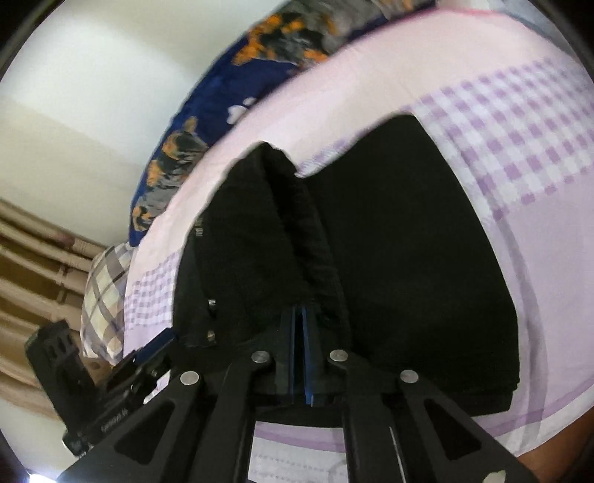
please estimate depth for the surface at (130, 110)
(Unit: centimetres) Around 41.0 centimetres.
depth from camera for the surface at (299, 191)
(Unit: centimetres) Around 15.6 centimetres.
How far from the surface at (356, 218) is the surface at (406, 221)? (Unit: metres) Around 0.036 metres.
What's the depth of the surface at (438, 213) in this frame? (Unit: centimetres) Around 11.9 centimetres.
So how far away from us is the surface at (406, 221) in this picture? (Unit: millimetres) Around 131 millimetres.
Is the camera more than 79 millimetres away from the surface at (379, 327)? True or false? True.
